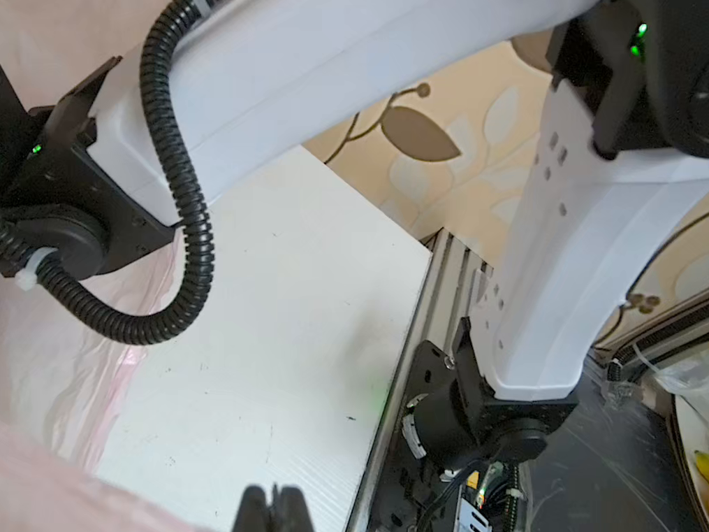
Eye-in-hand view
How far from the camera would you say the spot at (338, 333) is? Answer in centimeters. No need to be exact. Its depth is about 47 cm.
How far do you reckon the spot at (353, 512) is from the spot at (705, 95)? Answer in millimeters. I get 336 mm.
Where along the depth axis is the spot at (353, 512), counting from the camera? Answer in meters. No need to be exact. Its depth is about 0.38 m.
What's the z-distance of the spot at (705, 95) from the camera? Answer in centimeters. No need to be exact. Roughly 16 cm from the viewpoint.
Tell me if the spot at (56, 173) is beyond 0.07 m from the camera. yes
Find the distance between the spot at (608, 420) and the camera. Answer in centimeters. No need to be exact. 64 cm or so.
